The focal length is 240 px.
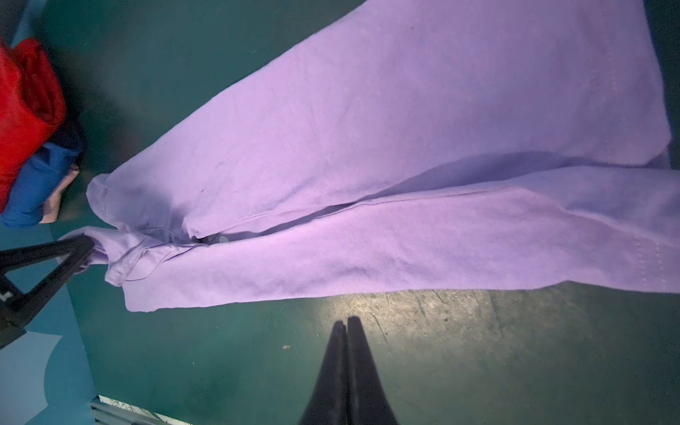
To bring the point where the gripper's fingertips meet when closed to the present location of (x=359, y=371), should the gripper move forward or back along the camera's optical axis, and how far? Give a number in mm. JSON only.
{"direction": "back", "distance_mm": 33}

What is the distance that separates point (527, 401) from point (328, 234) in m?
0.175

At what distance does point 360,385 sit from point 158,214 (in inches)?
14.43

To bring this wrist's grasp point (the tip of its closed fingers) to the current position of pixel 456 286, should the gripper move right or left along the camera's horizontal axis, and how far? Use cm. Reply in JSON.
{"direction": "right", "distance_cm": 8.3}

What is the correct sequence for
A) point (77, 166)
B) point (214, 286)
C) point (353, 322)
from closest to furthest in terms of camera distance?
point (353, 322) < point (214, 286) < point (77, 166)

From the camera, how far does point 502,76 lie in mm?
144

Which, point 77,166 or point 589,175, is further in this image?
point 77,166

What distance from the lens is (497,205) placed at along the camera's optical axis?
0.153m

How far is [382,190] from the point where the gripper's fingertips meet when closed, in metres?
0.111

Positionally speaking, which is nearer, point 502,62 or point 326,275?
point 502,62

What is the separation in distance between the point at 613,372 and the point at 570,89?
155mm

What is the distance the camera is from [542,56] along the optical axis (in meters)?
0.135

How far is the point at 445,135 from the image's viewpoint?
0.161m

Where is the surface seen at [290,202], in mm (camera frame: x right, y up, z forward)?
(-47, -4, 223)

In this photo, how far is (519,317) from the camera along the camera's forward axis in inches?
6.15

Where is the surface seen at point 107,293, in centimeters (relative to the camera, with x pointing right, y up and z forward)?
(-43.5, -16.8, 44.3)

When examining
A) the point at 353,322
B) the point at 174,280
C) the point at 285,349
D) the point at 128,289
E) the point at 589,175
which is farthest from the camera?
the point at 128,289

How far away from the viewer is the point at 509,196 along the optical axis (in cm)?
15.0

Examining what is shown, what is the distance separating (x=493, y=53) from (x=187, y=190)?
1.067ft

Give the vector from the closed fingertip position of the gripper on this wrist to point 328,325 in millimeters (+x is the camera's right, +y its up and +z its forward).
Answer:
(-11, -63, 130)

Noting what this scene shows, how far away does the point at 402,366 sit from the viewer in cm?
19.6

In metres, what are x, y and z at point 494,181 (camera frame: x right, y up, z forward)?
(0.098, 0.009, 0.152)

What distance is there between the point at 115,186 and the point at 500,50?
1.608ft

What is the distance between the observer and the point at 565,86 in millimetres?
132

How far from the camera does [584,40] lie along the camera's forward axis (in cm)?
12.7

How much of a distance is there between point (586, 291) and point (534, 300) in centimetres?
2.6

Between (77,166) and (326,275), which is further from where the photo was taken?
(77,166)
